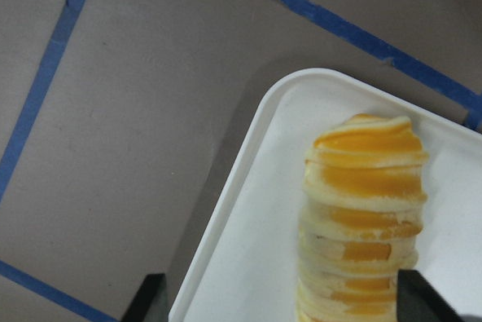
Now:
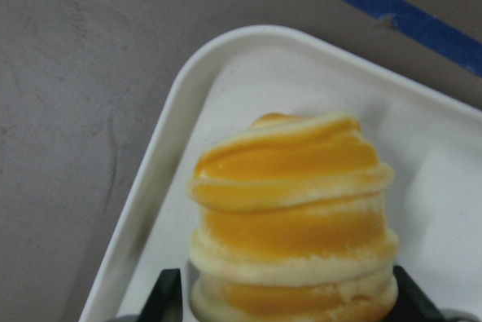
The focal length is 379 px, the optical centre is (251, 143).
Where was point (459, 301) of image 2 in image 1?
[431, 231]
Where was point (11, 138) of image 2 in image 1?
[143, 138]
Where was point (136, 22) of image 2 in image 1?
[229, 62]
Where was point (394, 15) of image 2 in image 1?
[392, 58]
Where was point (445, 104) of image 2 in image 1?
[423, 113]
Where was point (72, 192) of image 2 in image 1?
[185, 172]
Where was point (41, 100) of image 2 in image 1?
[164, 112]
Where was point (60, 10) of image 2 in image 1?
[179, 54]
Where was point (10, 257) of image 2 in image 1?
[140, 216]
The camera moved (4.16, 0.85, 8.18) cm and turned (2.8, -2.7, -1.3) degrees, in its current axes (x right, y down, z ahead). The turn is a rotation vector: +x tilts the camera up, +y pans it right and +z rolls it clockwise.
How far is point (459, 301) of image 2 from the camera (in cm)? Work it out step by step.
In image 1: (431, 231)
Lens distortion: small
With the camera's turn undone = (431, 231) rotated by (-2.8, 2.7, 1.3) degrees = (454, 258)
Disparity in y = 258 - 301 = -43 px
Pixels from centre = 258 - 143 = 115 px
Depth = (focal length * move down - pixels from centre * move ahead) / disparity = (379 * 0.85 - 115 * 8.18) / (-43) = (322.15 - 940.7) / (-43) = -618.55 / (-43) = 14.4 cm
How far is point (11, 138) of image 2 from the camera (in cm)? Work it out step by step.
In image 1: (143, 138)
Lens distortion: small
With the camera's turn undone = (143, 138) rotated by (-2.8, 2.7, 1.3) degrees = (162, 154)
Disparity in x = 162 - 11 = 151 px
Pixels from centre = 162 - 251 = -89 px
Depth = (focal length * move right - pixels from centre * move ahead) / disparity = (379 * 4.16 - (-89) * 8.18) / 151 = (1576.64 - (-728.02)) / 151 = 2304.66 / 151 = 15.3 cm
